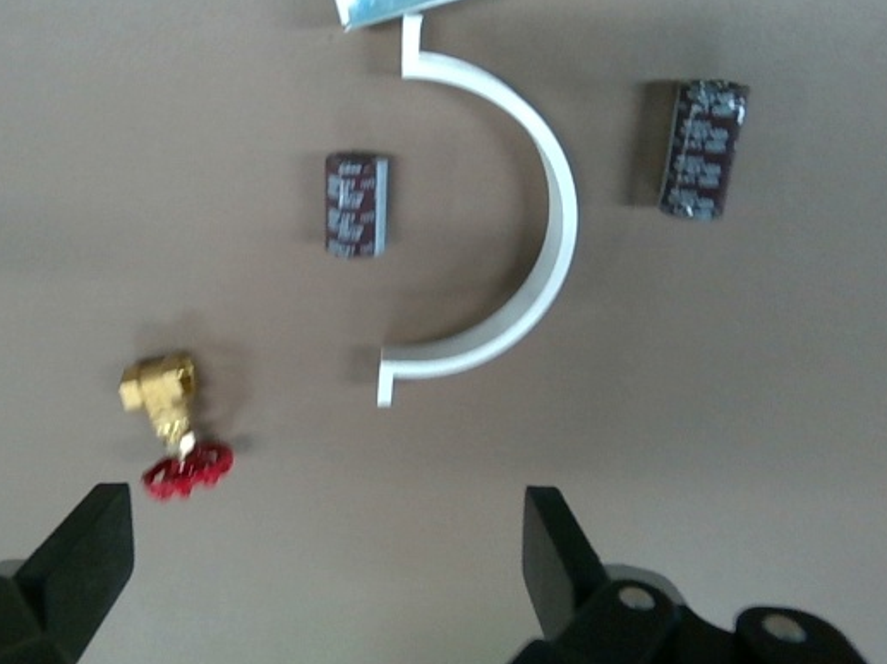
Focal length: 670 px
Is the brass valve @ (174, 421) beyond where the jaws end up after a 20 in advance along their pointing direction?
no
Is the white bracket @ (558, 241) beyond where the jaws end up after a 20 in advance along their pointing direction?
no
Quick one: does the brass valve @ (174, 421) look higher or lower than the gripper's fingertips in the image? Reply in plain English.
The brass valve @ (174, 421) is higher in the image.
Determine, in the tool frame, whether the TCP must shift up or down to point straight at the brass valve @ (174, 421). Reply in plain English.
In the end effector's frame, pointing straight at the brass valve @ (174, 421) requires the gripper to move down.
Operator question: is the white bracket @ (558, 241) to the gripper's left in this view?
no
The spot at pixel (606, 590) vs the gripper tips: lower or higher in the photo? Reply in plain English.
In the photo, the spot at pixel (606, 590) appears lower than the gripper tips.
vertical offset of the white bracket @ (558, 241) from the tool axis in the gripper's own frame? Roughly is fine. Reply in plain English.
For the arm to point straight at the white bracket @ (558, 241), its up/down shift in gripper coordinates is 0.06 m up.
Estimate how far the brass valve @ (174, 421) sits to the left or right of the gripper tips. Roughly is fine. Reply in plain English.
The left-right offset of the brass valve @ (174, 421) with respect to the end effector is 0.10 m to the left.
